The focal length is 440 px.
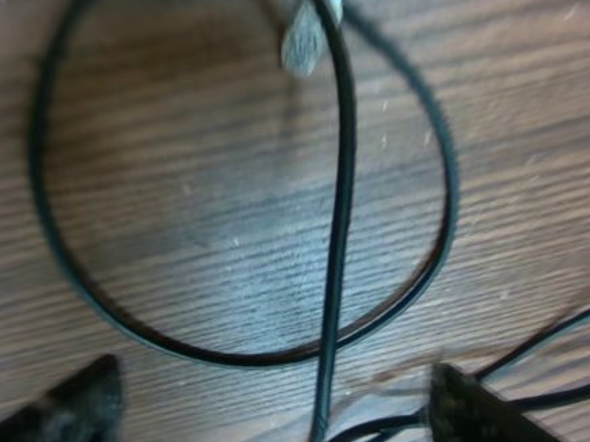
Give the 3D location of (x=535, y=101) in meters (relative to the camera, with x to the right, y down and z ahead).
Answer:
(0.070, -0.035, 0.130)

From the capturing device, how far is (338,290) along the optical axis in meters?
0.150

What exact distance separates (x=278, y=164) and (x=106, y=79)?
0.167 ft

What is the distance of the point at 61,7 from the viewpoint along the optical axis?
10.4 centimetres

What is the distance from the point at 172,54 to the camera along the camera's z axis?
0.112 m

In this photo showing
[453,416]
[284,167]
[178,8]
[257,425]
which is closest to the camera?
[453,416]

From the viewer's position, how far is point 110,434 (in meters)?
0.087

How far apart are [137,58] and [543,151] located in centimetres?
12.1

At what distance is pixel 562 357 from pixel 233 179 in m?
0.150

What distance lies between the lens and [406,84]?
0.123 metres

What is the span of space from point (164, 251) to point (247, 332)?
0.042m

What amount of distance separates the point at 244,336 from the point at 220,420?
0.140 feet

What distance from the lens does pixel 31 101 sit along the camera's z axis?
4.42 inches

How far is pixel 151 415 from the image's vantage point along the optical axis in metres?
0.165

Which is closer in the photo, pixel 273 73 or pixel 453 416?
pixel 453 416

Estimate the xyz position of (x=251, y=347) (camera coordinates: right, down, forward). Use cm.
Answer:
(-1.6, 4.5, 15.6)

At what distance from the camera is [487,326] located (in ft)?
0.545

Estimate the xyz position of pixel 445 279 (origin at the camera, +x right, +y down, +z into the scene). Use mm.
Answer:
(52, 21, 154)

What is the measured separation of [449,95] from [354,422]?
0.431 ft

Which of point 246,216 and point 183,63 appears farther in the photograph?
point 246,216

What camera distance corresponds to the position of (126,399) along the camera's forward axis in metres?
0.160

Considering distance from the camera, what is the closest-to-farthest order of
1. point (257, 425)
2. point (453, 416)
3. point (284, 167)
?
point (453, 416), point (284, 167), point (257, 425)

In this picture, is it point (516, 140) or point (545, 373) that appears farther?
point (545, 373)
